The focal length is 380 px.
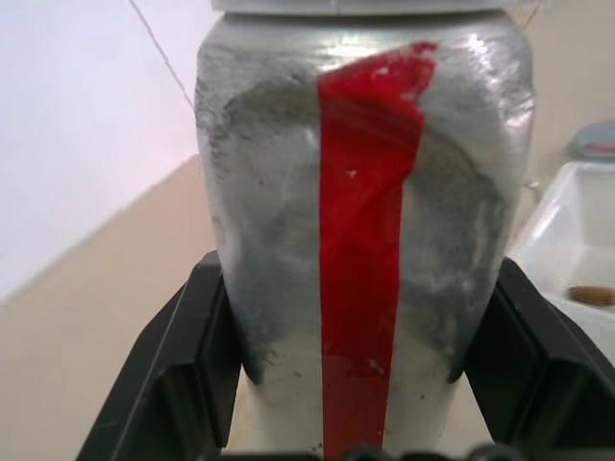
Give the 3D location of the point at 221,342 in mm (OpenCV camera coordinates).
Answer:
(-15, 20, 67)

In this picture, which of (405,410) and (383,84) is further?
(405,410)

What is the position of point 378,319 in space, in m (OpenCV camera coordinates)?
(0.012, 0.014, 0.062)

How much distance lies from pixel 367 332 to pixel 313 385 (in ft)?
0.057

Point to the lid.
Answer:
[594,142]

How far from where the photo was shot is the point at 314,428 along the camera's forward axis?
0.080 meters

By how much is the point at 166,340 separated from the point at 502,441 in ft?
0.206

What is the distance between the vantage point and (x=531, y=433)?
0.065 metres

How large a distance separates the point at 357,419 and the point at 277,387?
1.8 cm

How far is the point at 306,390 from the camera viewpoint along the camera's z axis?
73mm

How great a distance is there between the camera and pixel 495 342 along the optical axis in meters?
0.069

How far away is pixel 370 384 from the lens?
0.232 feet

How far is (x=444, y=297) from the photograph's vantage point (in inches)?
2.41

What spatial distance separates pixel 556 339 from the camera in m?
0.061

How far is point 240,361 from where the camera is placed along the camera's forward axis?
3.18 inches

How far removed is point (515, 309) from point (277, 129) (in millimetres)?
51
